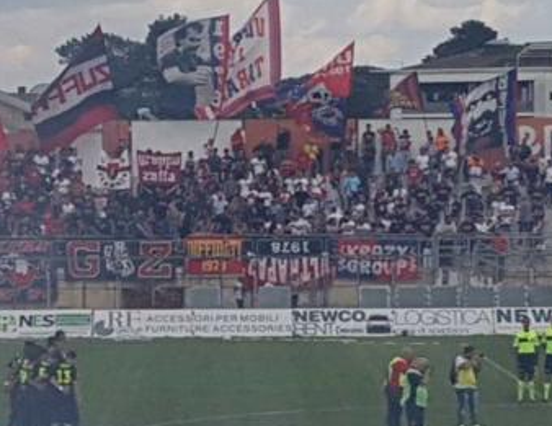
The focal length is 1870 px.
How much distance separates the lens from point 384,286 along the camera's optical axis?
166 ft

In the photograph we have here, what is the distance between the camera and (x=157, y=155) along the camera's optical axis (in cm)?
5952

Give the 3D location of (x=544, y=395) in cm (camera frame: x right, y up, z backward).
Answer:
(516, -351, -3594)

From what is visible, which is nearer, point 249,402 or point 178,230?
point 249,402

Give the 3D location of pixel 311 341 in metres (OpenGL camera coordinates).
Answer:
(0.89, -3.28, -47.51)

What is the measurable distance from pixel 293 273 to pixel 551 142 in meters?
14.6

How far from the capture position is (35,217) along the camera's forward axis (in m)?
54.4

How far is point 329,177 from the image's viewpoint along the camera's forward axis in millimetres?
57900

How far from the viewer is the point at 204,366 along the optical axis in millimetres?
41793

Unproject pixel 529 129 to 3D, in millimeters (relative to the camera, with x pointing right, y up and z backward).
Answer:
(8634, 2832, -63644)

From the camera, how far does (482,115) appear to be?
5890 cm

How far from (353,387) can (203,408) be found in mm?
4405

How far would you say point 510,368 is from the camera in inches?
1625

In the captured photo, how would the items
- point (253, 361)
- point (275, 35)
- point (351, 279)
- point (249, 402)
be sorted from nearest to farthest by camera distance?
point (249, 402) → point (253, 361) → point (351, 279) → point (275, 35)

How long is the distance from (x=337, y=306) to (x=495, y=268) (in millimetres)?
4427

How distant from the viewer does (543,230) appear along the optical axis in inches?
2140

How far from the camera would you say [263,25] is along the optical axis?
60.7 m

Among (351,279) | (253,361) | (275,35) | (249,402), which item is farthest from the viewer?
(275,35)

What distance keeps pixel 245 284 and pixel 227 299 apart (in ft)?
2.14

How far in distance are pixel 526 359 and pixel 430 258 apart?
15.2 meters

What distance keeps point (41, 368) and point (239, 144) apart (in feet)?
104

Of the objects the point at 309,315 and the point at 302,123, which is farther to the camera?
the point at 302,123

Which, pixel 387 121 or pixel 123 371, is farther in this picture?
pixel 387 121
